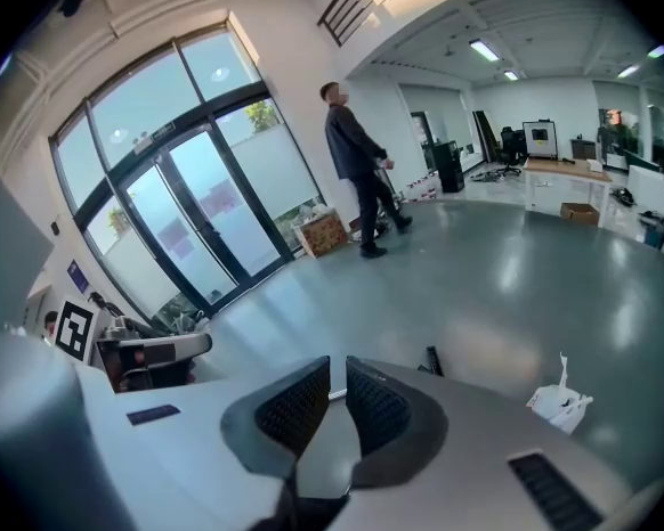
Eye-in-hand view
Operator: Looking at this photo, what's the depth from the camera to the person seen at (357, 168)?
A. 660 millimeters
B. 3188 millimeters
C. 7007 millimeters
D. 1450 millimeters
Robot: D
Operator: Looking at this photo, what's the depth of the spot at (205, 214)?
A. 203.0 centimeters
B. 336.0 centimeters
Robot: A
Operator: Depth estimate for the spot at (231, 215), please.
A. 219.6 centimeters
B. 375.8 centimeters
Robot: A
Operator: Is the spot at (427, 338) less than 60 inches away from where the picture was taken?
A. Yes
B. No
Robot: A
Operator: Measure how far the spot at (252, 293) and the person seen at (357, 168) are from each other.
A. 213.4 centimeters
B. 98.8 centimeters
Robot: A
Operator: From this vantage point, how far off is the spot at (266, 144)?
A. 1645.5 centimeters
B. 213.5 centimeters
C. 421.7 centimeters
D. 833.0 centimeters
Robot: B
